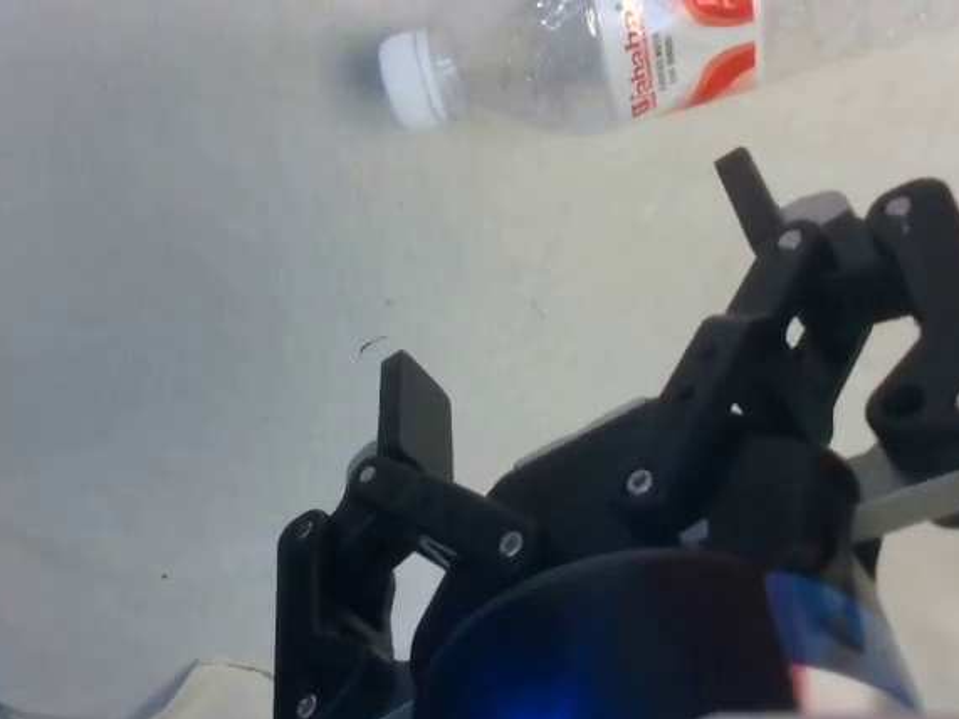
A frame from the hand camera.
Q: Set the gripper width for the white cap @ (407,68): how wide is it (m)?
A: 0.018m.
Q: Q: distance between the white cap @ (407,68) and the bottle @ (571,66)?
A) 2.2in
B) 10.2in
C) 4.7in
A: A
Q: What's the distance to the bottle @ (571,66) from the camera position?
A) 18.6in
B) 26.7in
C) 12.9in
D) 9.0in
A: C
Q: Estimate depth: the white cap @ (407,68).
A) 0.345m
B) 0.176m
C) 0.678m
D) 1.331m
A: A
